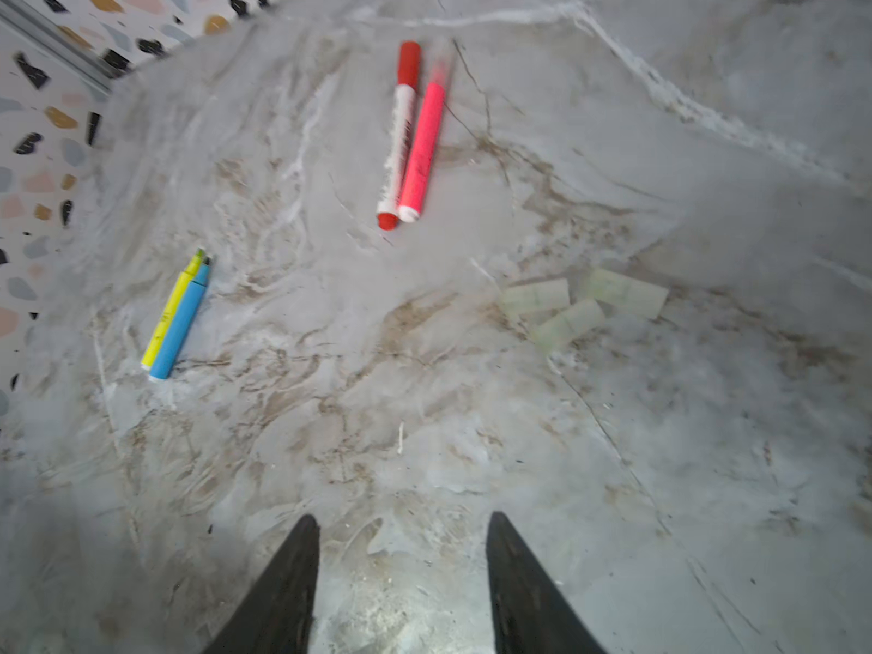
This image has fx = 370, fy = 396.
The lateral correction needed for the yellow pen seen at (171, 308) is to the left.
In this image, the depth of the yellow pen seen at (171, 308) is roughly thirty-six centimetres.
